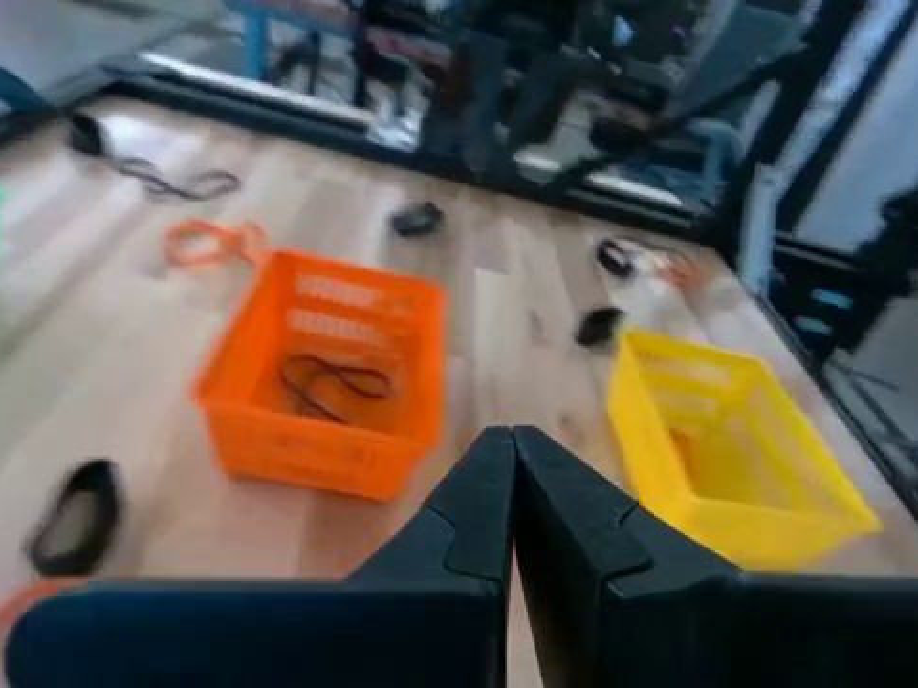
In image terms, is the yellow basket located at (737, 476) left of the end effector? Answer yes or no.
No.
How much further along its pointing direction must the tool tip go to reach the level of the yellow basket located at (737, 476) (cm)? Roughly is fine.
26 centimetres.
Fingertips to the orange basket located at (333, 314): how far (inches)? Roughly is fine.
12 inches.
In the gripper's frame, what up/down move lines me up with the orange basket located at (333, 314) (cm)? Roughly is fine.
Down: 6 centimetres.
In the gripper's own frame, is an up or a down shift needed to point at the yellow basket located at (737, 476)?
Down.
